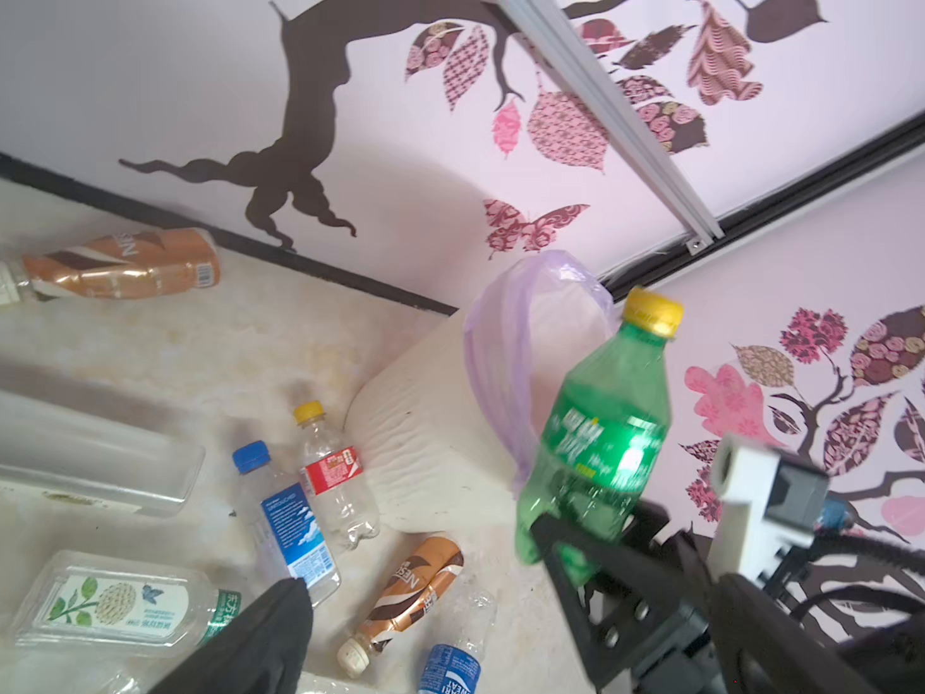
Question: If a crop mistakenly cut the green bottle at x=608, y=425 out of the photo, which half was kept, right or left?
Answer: left

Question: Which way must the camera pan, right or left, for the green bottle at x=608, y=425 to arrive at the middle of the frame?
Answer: right

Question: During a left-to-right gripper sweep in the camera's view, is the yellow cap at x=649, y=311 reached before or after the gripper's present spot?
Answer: after

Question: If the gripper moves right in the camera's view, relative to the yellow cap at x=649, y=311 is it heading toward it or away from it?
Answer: toward it

